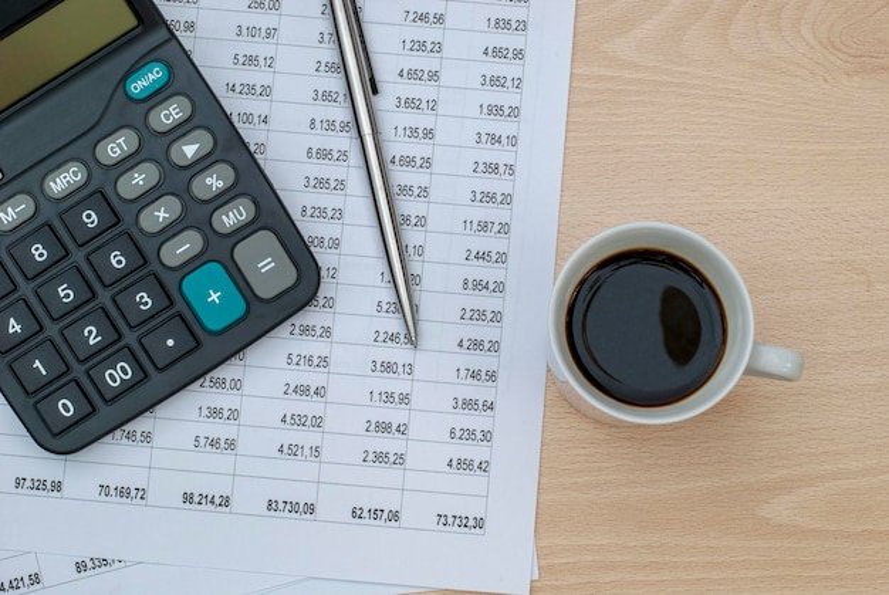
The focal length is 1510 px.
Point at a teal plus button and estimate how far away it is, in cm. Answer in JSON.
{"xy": [213, 297], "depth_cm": 48.8}
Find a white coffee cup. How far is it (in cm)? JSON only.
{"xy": [733, 327], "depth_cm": 46.3}
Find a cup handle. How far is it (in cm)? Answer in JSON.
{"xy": [774, 362], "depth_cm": 45.0}
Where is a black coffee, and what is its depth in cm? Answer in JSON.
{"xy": [646, 328], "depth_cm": 47.4}
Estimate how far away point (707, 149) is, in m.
0.503
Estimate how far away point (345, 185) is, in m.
0.504
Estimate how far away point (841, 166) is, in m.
0.502
